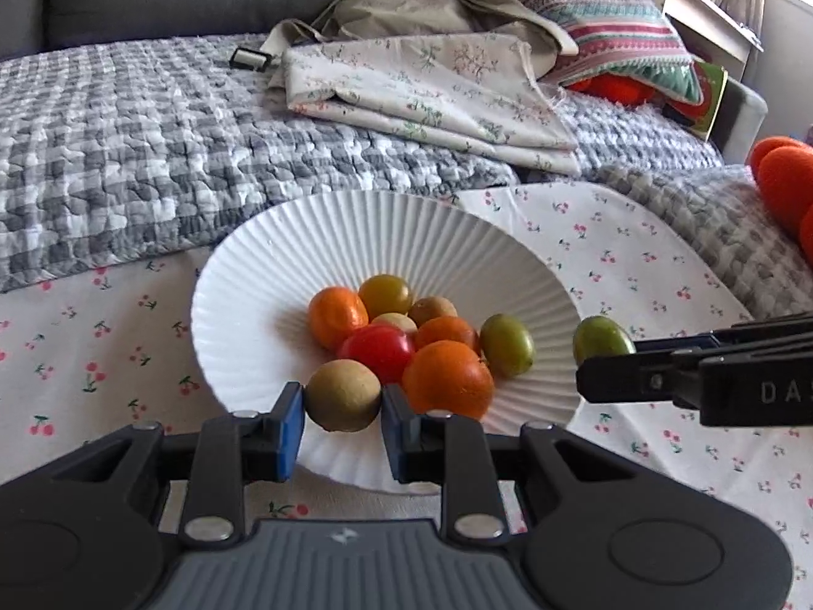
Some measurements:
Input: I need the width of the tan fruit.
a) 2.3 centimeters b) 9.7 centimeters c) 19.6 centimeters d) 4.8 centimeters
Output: a
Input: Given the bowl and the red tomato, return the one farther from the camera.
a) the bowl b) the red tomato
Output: a
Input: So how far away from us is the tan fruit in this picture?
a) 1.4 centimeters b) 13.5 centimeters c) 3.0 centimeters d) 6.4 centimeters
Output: b
